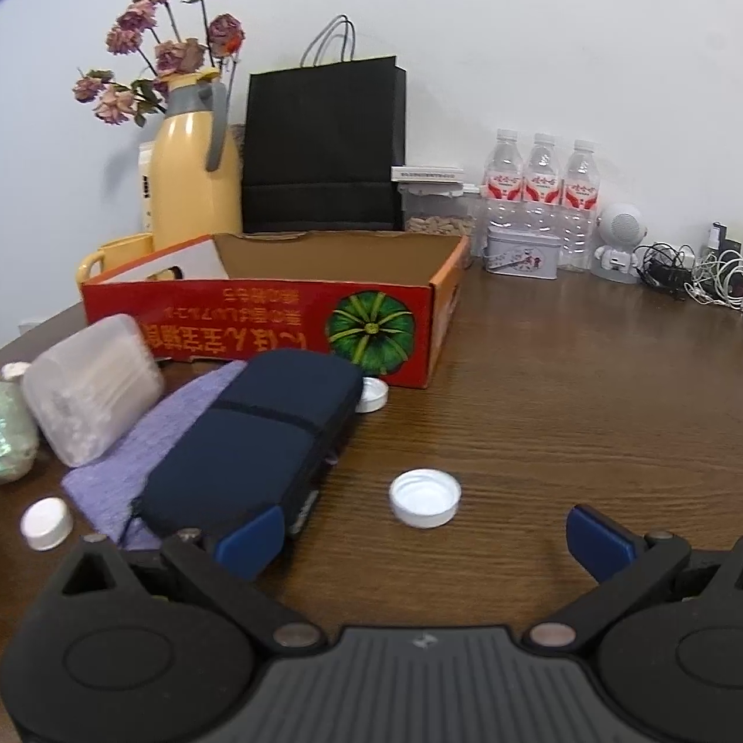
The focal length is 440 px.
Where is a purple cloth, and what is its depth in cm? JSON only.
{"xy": [101, 487], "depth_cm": 16.6}
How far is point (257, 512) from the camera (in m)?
0.114
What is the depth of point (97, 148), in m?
0.652
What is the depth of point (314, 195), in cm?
59.8
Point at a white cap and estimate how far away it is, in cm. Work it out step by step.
Position in the image: (424, 498)
Edges: (390, 498), (460, 498)
Apparent size = 460 - 390 = 70 px
Actual size ≈ 3.0 cm
Distance = focal length · actual size / apparent size = 440 · 3.0 / 70 = 18.9 cm
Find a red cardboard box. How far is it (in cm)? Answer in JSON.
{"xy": [375, 299], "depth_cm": 26.1}
